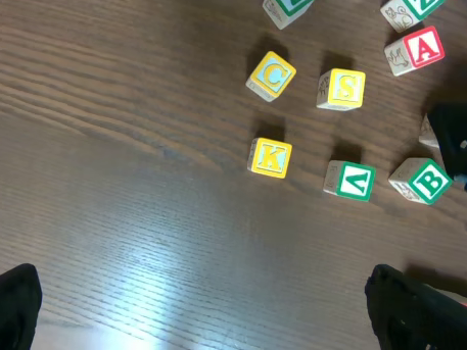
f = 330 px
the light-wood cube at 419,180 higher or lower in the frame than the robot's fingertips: Higher.
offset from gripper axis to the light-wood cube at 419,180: Right by 19 cm / down by 6 cm.
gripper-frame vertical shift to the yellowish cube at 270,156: Down by 5 cm.
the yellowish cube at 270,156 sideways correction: Right by 6 cm.
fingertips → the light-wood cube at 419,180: 27 cm.
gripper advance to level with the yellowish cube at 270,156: 19 cm.
